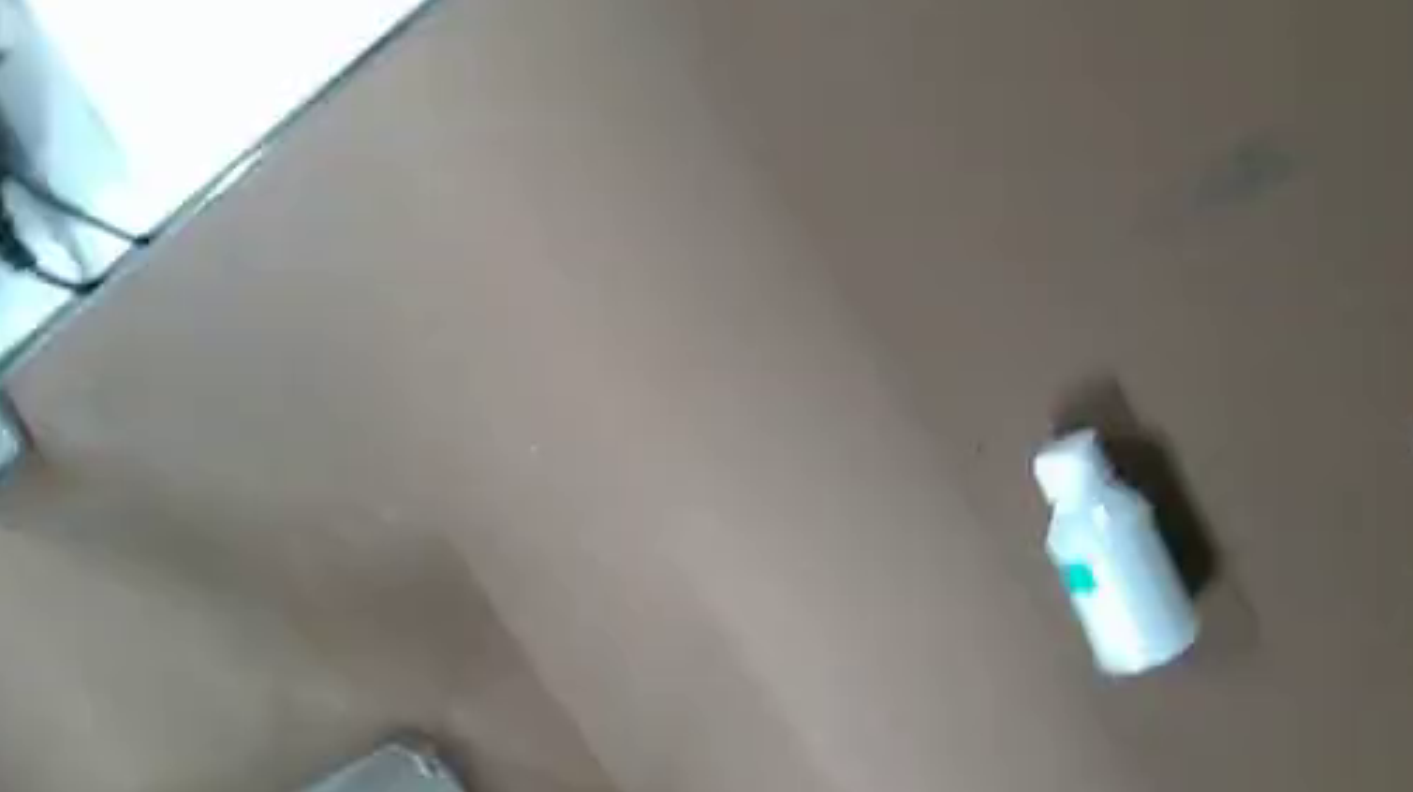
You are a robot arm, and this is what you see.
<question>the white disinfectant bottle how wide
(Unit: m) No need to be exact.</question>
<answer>0.04</answer>
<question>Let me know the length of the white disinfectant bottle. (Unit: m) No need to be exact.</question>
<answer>0.10</answer>
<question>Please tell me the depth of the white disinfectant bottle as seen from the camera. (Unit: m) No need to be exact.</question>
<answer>0.46</answer>
